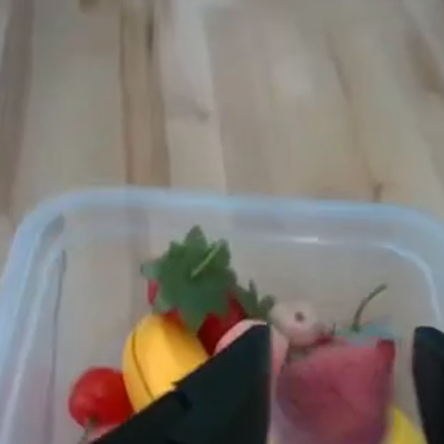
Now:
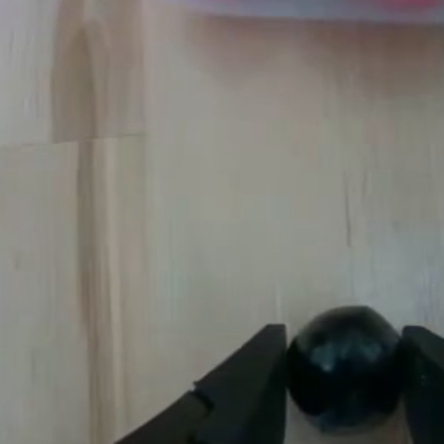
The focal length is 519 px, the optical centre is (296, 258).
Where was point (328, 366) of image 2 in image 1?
moved
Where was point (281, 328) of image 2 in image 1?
on the gripper
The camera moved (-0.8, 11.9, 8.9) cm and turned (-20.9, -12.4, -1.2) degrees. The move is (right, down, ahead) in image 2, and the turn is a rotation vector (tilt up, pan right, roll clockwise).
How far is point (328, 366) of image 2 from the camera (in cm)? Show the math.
In image 1: it moved, so can't triangulate
Depth by eye ≈ 9.9 cm
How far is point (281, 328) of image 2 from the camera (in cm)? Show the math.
In image 1: it moves with the camera, so can't triangulate
Depth by eye ≈ 10.5 cm
